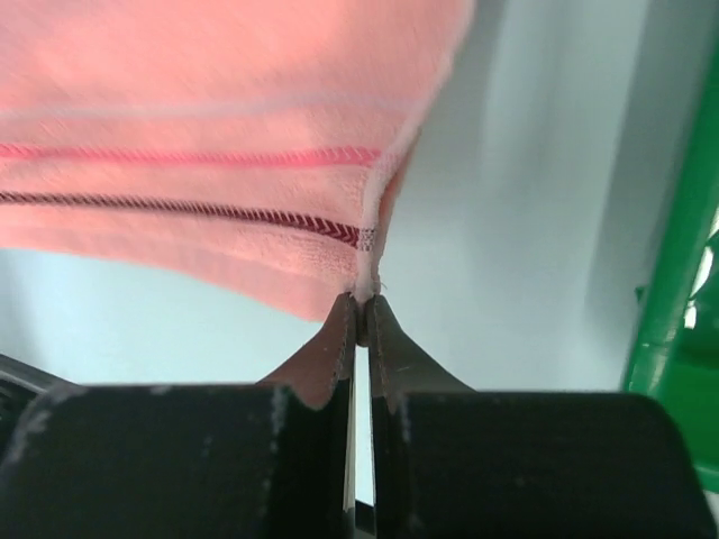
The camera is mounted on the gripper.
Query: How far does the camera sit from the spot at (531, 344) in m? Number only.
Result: 0.206
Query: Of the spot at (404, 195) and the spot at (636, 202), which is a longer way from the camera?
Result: spot at (404, 195)
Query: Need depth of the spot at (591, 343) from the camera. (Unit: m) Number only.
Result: 0.195
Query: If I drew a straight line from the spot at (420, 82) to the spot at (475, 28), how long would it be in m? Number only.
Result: 0.031
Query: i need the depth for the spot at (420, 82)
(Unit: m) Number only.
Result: 0.184
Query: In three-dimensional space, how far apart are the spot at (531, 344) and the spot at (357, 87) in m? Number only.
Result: 0.141
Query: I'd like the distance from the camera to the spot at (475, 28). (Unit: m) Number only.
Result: 0.180
